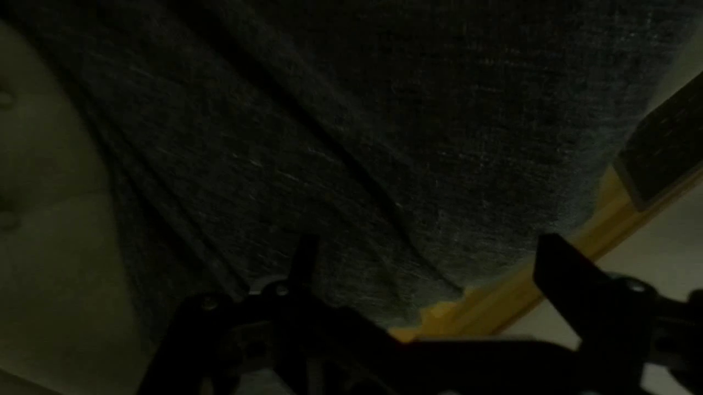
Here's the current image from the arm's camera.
What's the distance to point x=524, y=278 from the camera position? Report lengths in inches. Leave out the unit.
59.8
From point x=524, y=278, how far is point x=244, y=364? Report lengths in inches. Leave out the unit.
62.1
What depth would a depth sensor at the camera report for point x=244, y=364? Report lengths in inches. Leave out the unit.
4.4
